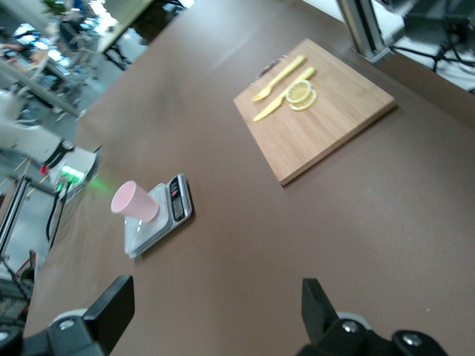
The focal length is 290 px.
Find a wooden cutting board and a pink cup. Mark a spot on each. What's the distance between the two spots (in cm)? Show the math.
Wooden cutting board: at (334, 126), depth ≈ 51.8 cm
Pink cup: at (134, 201), depth ≈ 61.4 cm
Offset in the image plane ≈ 42.1 cm
Depth offset = 61.4 - 51.8 = 9.6 cm
Straight-line distance = sqrt(offset in the image plane^2 + depth offset^2) = sqrt(42.1^2 + 9.6^2) = 43.2 cm
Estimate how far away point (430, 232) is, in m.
0.362
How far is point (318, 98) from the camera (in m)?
0.577
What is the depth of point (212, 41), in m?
1.077
